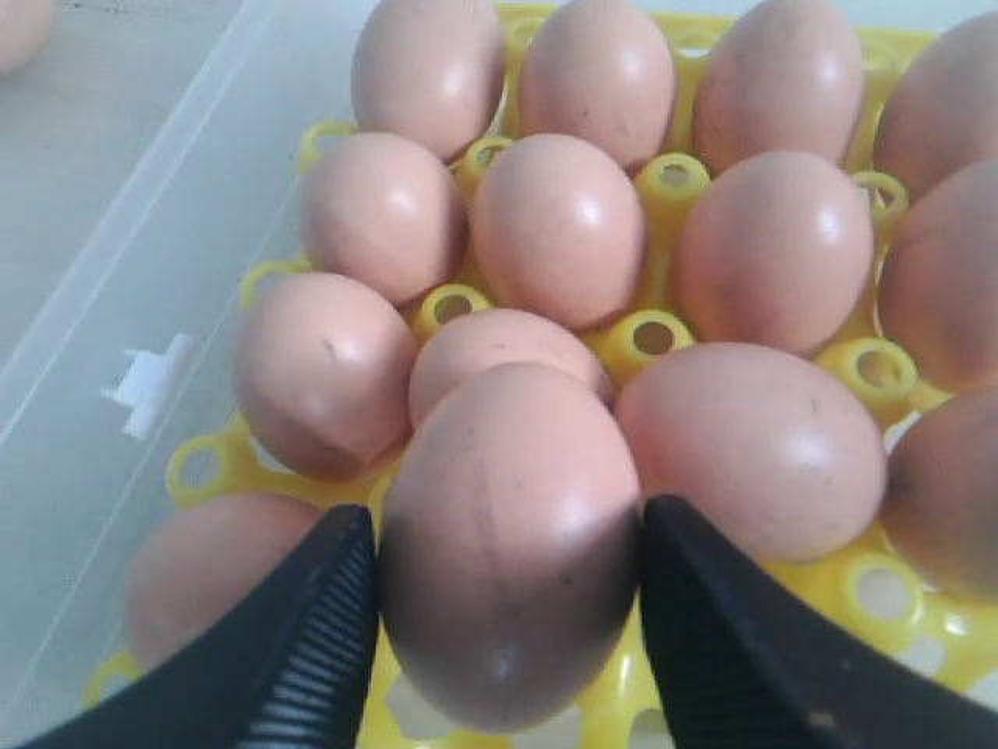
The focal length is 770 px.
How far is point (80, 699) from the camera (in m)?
0.196
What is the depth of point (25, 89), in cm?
30.2
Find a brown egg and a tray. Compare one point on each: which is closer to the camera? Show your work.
Brown egg: pixel (513, 539), depth ~ 10.3 cm
Tray: pixel (649, 333), depth ~ 17.9 cm
Depths: 10.3 < 17.9
Answer: brown egg
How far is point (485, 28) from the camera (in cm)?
21.1
